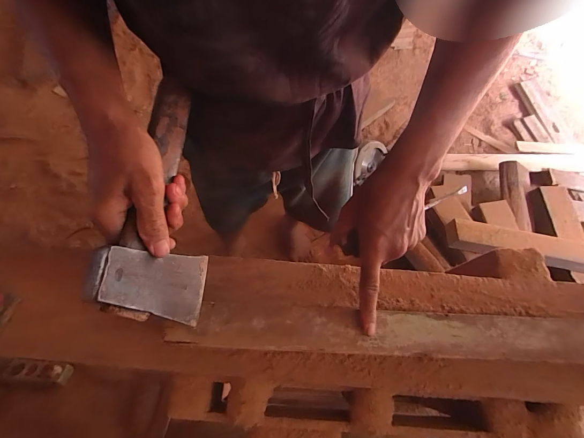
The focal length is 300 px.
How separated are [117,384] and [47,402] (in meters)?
0.215

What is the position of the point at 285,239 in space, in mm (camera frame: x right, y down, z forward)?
(-27, 83, 1208)

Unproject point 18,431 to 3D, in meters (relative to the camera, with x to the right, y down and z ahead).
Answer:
(-0.816, 0.635, 0.893)

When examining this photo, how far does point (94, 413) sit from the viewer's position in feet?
3.011

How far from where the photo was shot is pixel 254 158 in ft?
1.544

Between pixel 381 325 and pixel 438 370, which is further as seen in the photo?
pixel 438 370

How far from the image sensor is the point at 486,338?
32.2 centimetres

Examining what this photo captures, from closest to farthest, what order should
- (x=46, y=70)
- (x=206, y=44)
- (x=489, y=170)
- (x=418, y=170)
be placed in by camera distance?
(x=206, y=44) → (x=418, y=170) → (x=489, y=170) → (x=46, y=70)

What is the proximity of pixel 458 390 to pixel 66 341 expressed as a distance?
20.49 inches

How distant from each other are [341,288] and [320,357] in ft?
0.316

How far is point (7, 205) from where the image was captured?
125.1 cm

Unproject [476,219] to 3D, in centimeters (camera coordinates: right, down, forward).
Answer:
(64.6, 0.1, 104.9)

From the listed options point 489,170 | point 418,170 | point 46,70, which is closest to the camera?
point 418,170

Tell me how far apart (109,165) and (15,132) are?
1.642 meters

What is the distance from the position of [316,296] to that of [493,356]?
21.1 cm

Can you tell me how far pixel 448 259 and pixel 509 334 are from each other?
73.4 centimetres

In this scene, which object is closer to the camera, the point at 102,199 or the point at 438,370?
the point at 102,199

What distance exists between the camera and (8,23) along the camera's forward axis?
5.273 ft

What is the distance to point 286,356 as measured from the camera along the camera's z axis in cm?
39.5

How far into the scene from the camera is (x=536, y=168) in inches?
49.39

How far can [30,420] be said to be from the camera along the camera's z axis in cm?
91.5

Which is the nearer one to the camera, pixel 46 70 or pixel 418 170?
pixel 418 170

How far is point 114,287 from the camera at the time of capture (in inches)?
10.03
